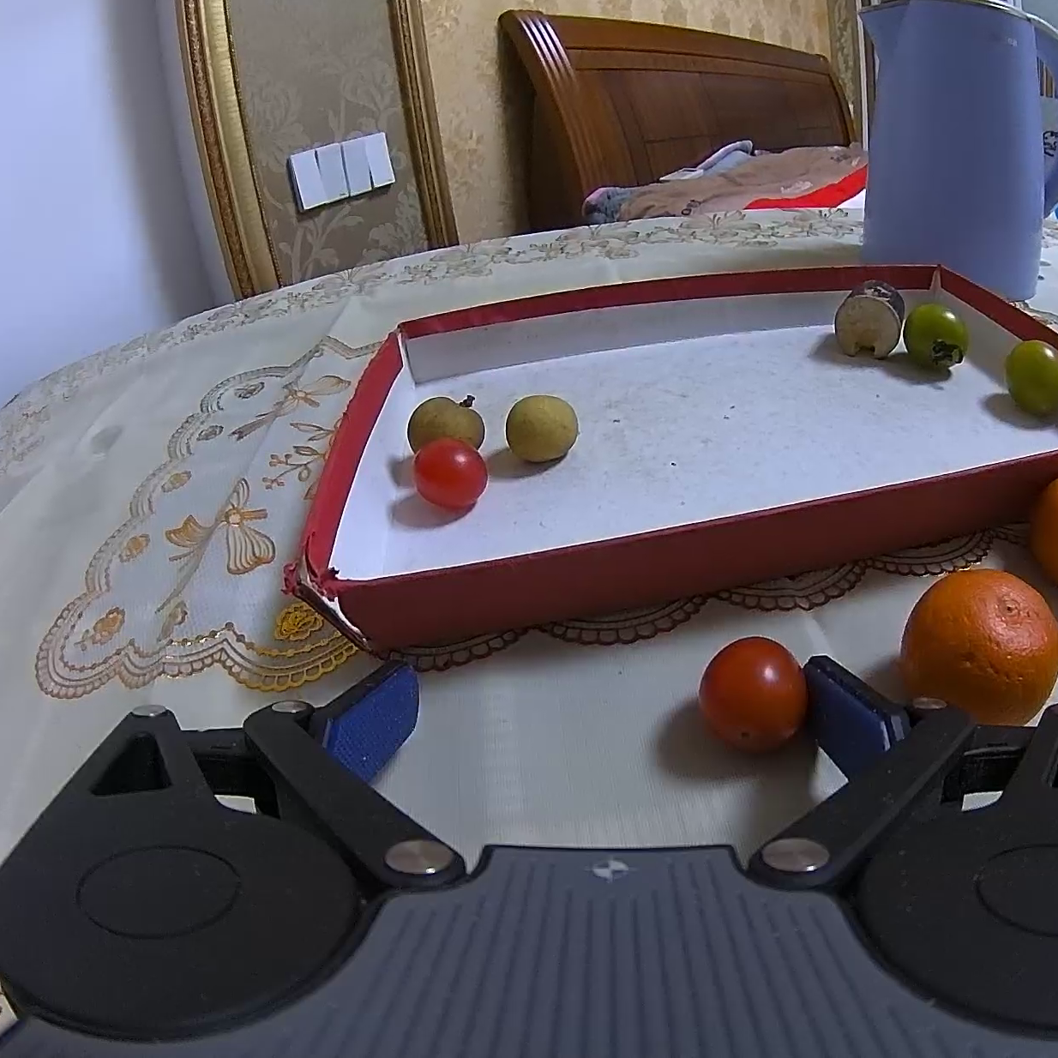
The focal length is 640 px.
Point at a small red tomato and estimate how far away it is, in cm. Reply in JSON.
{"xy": [754, 695], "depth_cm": 13.1}
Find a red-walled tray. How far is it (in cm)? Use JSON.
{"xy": [736, 452], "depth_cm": 24.4}
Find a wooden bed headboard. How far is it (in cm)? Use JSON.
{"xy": [631, 99], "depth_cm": 118.3}
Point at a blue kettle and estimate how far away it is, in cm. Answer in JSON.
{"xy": [964, 189], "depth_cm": 35.4}
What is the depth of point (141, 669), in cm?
17.6
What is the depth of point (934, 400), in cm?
26.3
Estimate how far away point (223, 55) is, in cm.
57.2
